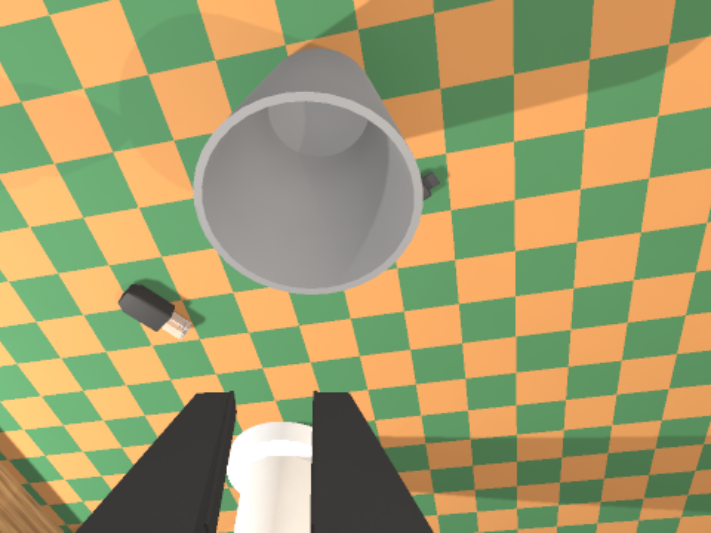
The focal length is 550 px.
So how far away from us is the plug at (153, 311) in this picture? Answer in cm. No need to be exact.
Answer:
roughly 33 cm
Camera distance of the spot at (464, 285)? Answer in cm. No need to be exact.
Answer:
roughly 34 cm
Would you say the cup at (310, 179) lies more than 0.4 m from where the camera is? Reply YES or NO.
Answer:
NO
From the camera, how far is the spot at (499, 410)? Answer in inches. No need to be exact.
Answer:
roughly 16 in
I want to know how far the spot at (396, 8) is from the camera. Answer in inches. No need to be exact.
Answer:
roughly 10 in
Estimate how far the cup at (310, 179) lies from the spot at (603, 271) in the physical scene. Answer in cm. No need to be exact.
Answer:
roughly 19 cm
